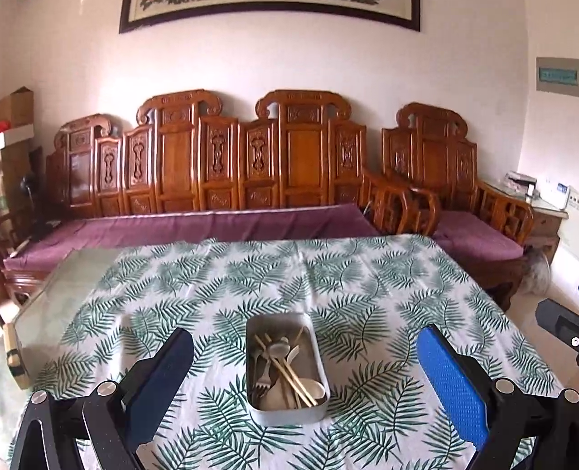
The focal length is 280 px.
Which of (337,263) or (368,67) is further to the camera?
(368,67)

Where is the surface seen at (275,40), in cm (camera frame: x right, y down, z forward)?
(-9.5, -107.1, 126.6)

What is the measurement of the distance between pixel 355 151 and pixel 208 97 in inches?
34.21

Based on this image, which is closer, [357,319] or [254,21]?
[357,319]

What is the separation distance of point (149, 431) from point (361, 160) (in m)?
1.556

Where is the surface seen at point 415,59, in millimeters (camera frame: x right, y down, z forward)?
(734, -1077, 1315)

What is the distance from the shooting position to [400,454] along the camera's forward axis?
0.937 feet

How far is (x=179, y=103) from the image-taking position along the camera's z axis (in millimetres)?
1337

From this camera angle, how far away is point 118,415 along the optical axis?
0.058m

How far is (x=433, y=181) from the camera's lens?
4.989 feet

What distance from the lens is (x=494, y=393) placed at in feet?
0.192

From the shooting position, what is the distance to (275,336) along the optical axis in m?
0.510

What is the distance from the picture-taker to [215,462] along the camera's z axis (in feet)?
0.935

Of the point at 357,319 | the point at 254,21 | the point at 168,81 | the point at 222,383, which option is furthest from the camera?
the point at 168,81

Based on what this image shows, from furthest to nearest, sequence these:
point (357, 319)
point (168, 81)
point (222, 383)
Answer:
1. point (168, 81)
2. point (357, 319)
3. point (222, 383)

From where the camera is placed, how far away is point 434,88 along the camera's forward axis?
1388 mm

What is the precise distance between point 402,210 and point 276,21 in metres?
1.226

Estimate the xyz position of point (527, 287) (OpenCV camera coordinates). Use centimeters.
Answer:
(155.8, 32.4, 131.1)

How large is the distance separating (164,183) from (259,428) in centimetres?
140.4

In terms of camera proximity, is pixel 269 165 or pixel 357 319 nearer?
pixel 357 319

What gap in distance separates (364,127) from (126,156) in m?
1.380

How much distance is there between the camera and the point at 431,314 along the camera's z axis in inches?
22.50

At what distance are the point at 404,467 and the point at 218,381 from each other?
335 mm
